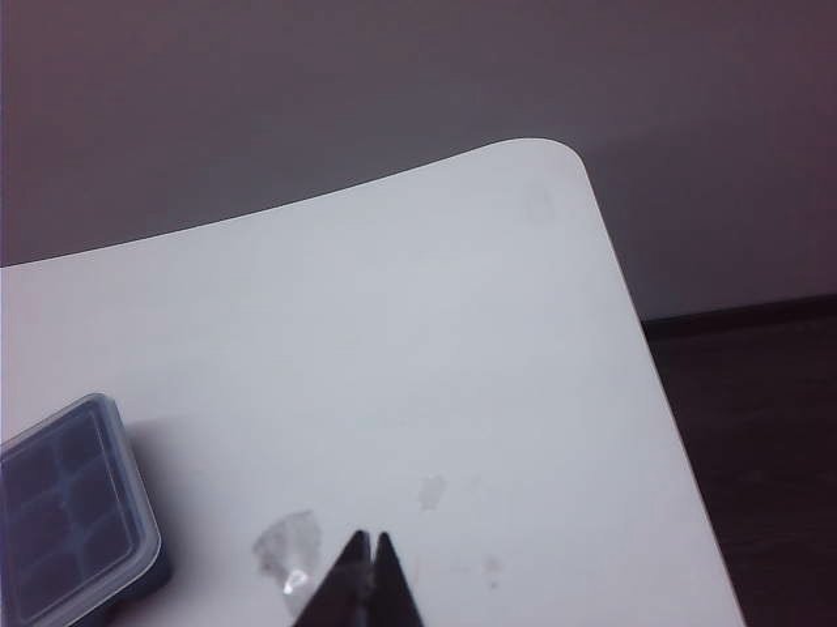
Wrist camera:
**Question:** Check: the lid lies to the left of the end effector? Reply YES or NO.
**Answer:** YES.

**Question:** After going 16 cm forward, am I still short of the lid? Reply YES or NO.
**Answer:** NO.

